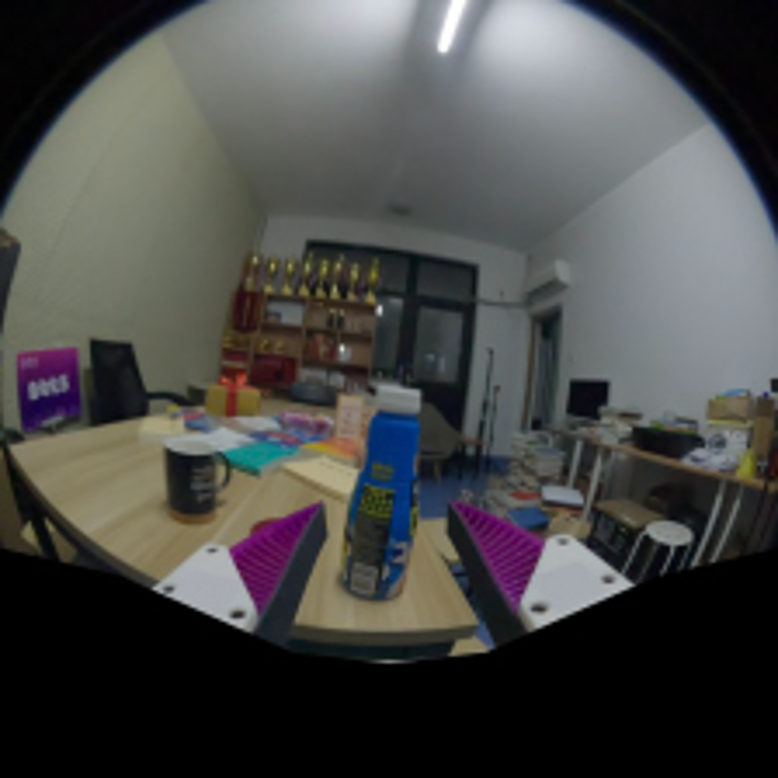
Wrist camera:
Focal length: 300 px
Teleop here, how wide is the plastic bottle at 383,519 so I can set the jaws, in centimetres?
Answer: 4.3
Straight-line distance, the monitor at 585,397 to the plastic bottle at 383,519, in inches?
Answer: 113.0
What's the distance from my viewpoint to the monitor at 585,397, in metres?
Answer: 2.423
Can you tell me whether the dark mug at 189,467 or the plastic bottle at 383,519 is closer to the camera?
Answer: plastic bottle
